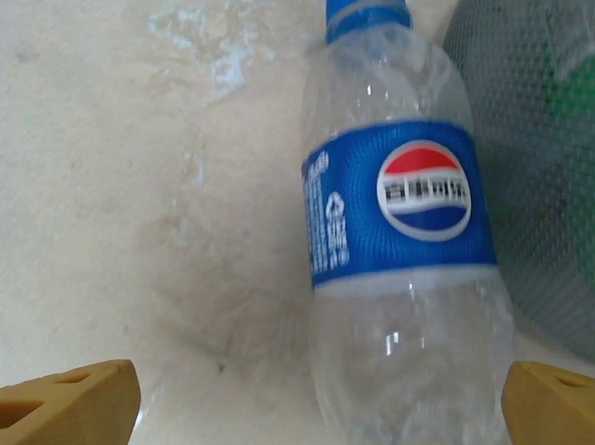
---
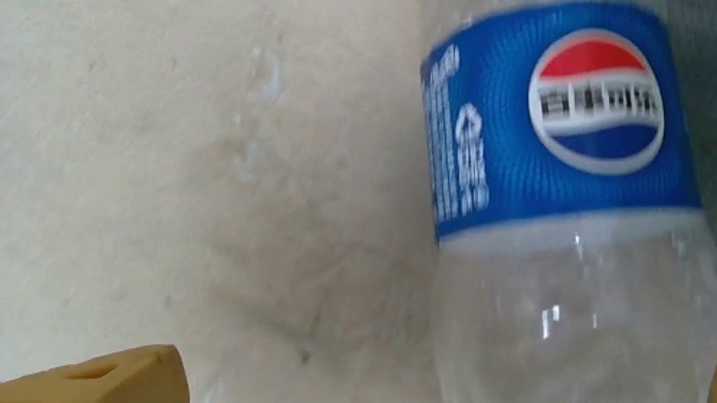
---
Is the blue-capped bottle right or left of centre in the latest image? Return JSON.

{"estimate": "right"}

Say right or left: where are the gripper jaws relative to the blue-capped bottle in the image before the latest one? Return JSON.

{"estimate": "left"}

